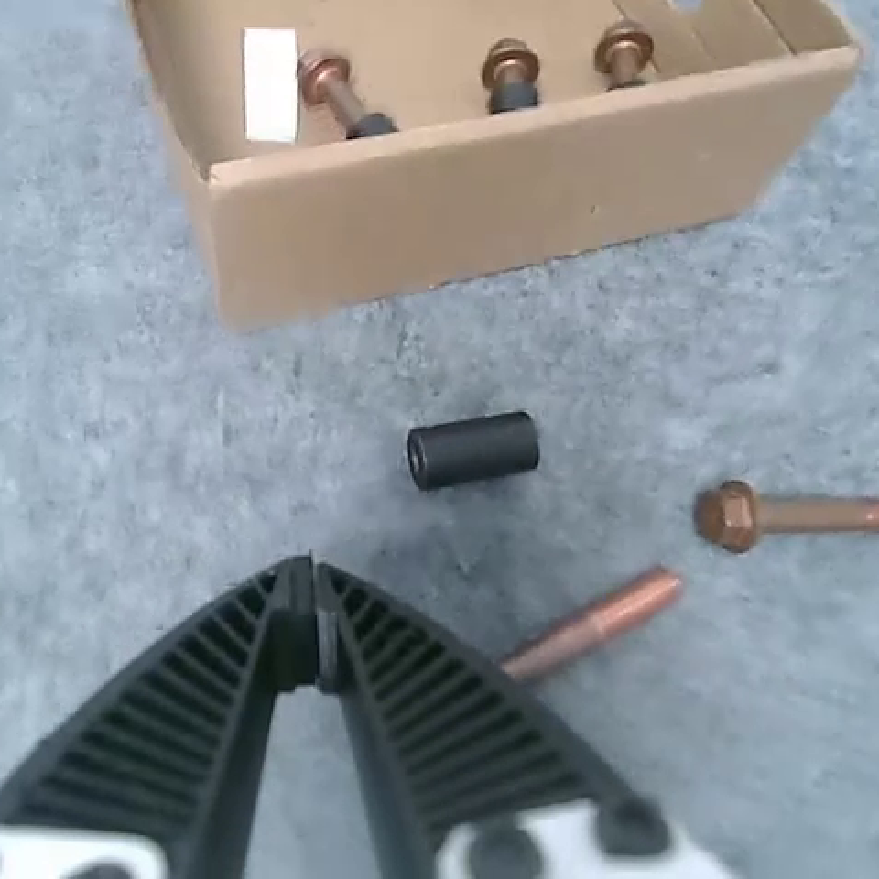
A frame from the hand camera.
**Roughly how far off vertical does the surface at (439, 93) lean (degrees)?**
89°

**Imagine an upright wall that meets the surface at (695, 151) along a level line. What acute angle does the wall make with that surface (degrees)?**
0°

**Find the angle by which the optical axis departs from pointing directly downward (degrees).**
25°

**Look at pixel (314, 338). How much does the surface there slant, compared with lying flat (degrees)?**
0°

